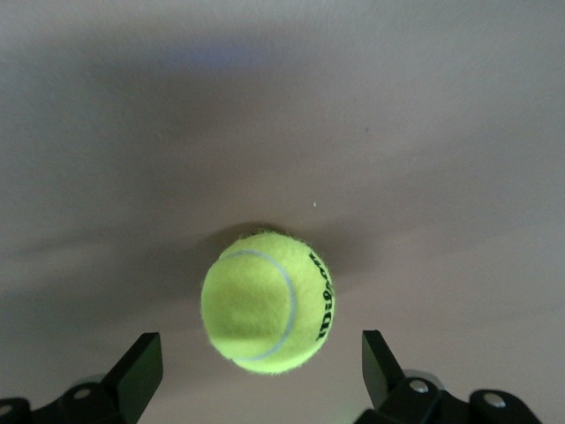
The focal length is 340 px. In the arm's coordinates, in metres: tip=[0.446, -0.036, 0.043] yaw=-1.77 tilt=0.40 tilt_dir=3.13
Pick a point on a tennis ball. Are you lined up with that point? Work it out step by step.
Tennis ball: at (267, 301)
Going straight down, the gripper lands at: (261, 337)
Gap right in the image ~ 0.003 m
Gap up in the image ~ 0.023 m
Image right, in the arm's axes = (cos(yaw), sin(yaw)) = (cos(-1.77), sin(-1.77)) = (-0.198, -0.980)
Image up, in the arm's axes = (-sin(yaw), cos(yaw)) = (0.980, -0.198)
Move = gap right * image right + gap up * image up = 0.003 * (-0.198, -0.980) + 0.023 * (0.980, -0.198) = (0.022, -0.007) m
Target = tip + move = (0.446, -0.036) + (0.022, -0.007) = (0.468, -0.043) m
Length of the move = sqrt(0.022**2 + (-0.007)**2) = 0.023 m
Lined up (within 0.02 m)? 0.023 >= 0.02, so no
